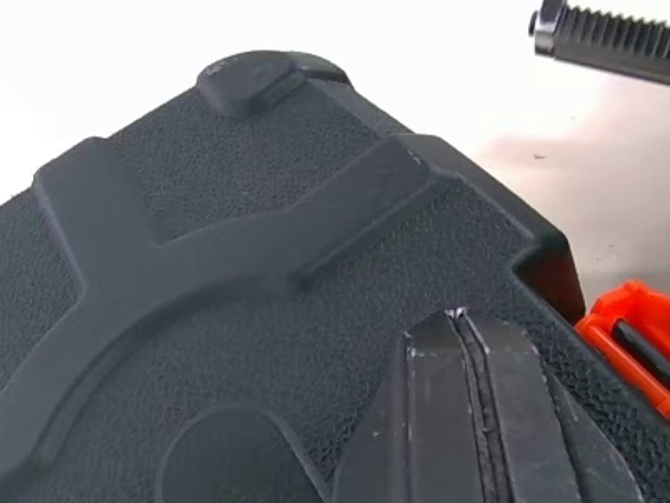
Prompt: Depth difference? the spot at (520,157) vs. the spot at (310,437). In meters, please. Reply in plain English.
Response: The spot at (520,157) is farther by 0.089 m.

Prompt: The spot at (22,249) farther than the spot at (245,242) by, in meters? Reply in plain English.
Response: Looks like 0.026 m.

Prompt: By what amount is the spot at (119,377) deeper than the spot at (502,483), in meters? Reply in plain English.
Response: The spot at (119,377) is farther by 0.062 m.

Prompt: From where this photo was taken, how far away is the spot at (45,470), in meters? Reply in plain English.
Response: Depth: 0.116 m.

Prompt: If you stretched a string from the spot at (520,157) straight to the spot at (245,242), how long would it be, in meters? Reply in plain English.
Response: 0.096 m or so.

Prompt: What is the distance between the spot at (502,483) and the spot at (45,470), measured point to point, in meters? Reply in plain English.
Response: About 0.088 m.

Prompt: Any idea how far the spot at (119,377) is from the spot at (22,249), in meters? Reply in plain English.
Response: About 0.053 m.

